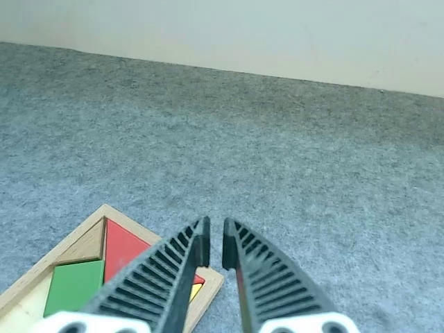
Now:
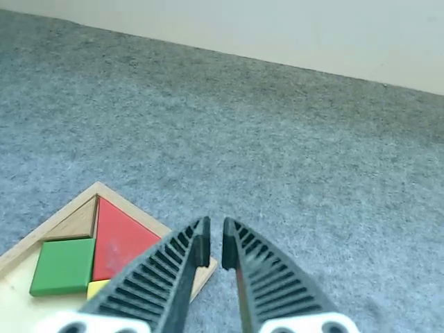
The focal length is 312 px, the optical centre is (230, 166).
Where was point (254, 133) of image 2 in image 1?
[254, 147]
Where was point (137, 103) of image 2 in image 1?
[140, 124]
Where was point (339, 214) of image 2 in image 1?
[342, 222]
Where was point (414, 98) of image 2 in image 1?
[411, 102]
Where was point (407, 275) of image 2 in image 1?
[414, 280]
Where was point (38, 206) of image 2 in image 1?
[49, 231]
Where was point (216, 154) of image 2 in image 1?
[218, 170]
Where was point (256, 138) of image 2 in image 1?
[256, 152]
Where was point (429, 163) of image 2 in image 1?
[430, 166]
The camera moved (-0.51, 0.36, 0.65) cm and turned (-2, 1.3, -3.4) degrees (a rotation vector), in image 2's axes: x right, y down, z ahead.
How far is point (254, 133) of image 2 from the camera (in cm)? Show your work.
Match in image 1: (254, 147)
Lens distortion: small
Corrected for the turn = (254, 147) rotated by (2, -1.3, 3.4) degrees = (248, 137)
Disparity in x = 248 - 254 = -6 px, too small to triangulate
Estimated depth ~ 32.0 cm
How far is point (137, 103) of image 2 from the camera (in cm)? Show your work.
Match in image 1: (140, 124)
Lens distortion: small
Corrected for the turn = (140, 124) rotated by (2, -1.3, 3.4) degrees = (135, 107)
Disparity in y = 107 - 103 = 4 px, too small to triangulate
Estimated depth ~ 33.9 cm
